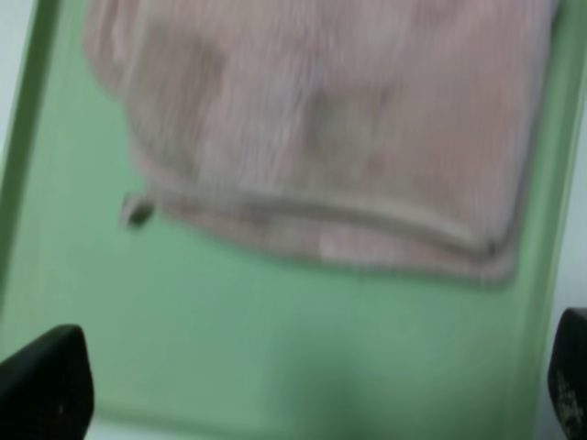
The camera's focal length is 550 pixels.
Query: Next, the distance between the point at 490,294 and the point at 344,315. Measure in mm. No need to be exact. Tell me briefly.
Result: roughly 71 millimetres
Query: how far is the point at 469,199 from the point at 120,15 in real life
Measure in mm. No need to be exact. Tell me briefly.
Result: Roughly 195 millimetres.
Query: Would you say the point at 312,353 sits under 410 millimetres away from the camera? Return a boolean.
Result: True
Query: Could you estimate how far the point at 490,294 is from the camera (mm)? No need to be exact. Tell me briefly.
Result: 269 millimetres from the camera.
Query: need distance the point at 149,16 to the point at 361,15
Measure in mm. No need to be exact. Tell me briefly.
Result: It's about 105 millimetres.
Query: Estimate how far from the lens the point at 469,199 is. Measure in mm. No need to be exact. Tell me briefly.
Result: About 271 millimetres from the camera.
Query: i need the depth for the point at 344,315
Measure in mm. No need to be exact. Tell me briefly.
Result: It's roughly 271 millimetres from the lens.
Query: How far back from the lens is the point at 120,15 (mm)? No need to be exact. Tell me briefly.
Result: 279 millimetres or so.
